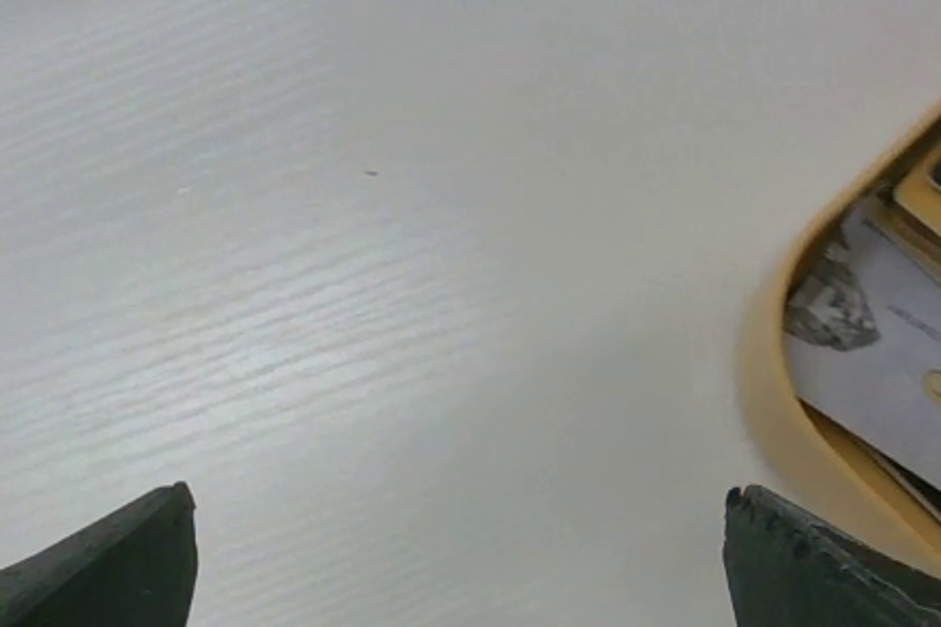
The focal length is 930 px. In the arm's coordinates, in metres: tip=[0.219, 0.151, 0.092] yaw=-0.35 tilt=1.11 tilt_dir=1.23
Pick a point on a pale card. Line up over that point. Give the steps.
Pale card: at (903, 372)
Going straight down, the gripper lands at: (467, 541)
Error right in the picture ≈ 0.104 m
Error up in the picture ≈ 0.038 m
Picture right, in the arm's axes = (cos(yaw), sin(yaw)) = (cos(-0.35), sin(-0.35)) = (0.939, -0.343)
Picture up, in the arm's axes = (-sin(yaw), cos(yaw)) = (0.343, 0.939)
Move = error right × picture right + error up × picture up = 0.104 × (0.939, -0.343) + 0.038 × (0.343, 0.939) = (0.111, 0.000) m
Target = tip + move = (0.219, 0.151) + (0.111, 0.000) = (0.330, 0.151) m
Length of the move = √(0.111² + 0.000²) = 0.111 m
Lined up before the move (within 0.02 m)? 0.111 ≥ 0.02, so no
